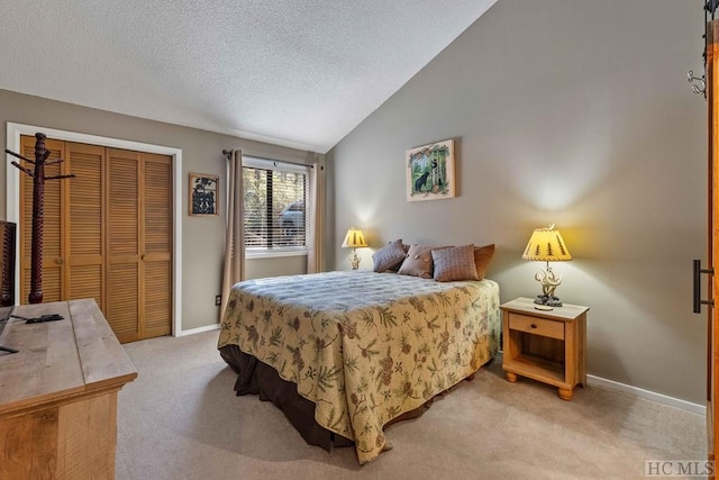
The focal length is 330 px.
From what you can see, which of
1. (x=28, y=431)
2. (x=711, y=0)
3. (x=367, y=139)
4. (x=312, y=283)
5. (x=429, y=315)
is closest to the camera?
(x=28, y=431)

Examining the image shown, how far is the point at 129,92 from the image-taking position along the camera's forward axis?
9.80 ft

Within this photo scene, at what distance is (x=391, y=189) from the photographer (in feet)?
13.2

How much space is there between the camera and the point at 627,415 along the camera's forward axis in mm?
2070

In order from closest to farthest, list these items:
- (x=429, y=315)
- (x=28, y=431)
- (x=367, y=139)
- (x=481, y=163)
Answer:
(x=28, y=431) < (x=429, y=315) < (x=481, y=163) < (x=367, y=139)

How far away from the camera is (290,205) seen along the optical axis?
4.68 metres

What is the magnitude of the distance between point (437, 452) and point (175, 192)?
136 inches

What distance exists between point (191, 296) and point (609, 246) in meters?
3.99

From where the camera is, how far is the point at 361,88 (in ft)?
12.2

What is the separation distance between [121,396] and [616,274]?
3.61 metres

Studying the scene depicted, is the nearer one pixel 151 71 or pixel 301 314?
pixel 301 314

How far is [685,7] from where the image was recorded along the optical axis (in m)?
2.12

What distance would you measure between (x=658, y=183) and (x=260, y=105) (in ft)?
11.6

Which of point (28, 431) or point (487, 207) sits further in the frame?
point (487, 207)

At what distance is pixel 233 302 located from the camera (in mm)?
2635

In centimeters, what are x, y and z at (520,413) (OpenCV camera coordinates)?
(102, 110, 210)

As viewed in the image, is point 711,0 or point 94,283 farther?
point 94,283

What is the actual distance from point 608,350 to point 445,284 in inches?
49.9

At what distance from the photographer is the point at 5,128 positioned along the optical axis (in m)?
2.69

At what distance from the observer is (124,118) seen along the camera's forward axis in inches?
128

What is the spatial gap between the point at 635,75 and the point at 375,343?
2.55 meters

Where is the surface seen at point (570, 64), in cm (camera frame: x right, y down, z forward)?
(166, -138, 260)

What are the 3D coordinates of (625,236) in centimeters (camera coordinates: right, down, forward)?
(190, -2, 237)
